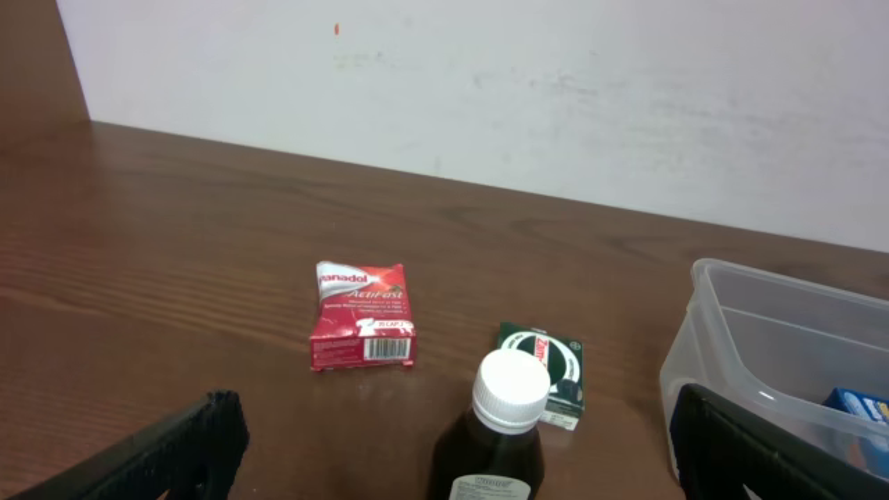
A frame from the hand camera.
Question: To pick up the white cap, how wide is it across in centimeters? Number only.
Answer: 2.7

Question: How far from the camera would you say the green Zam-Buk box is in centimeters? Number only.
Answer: 31.7

